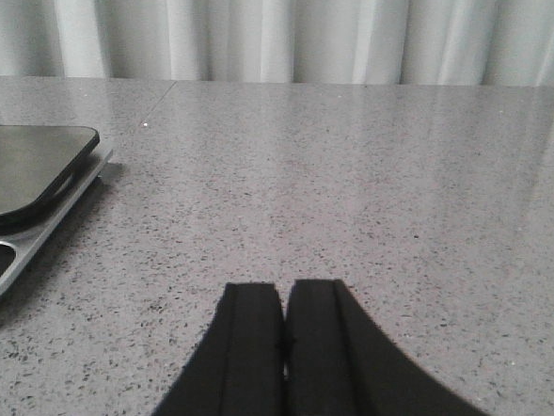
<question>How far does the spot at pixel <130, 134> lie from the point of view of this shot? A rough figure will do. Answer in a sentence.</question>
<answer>Seen from the camera, the spot at pixel <130, 134> lies at a depth of 19 in.</answer>
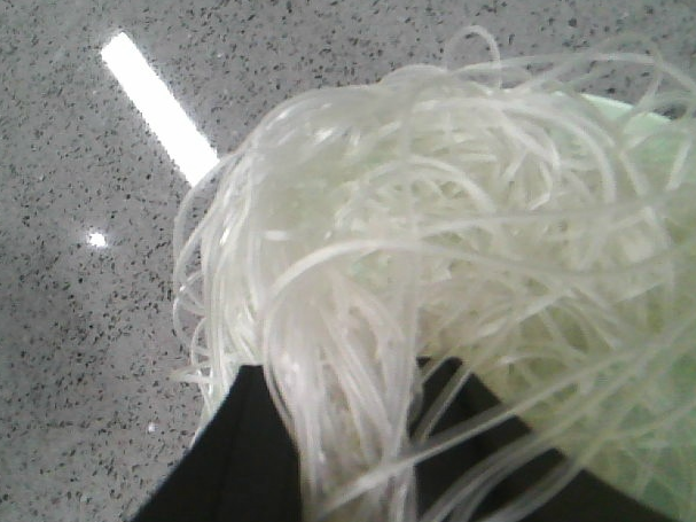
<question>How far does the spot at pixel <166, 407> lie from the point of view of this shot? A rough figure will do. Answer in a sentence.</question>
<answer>Seen from the camera, the spot at pixel <166, 407> lies at a depth of 9 in.</answer>
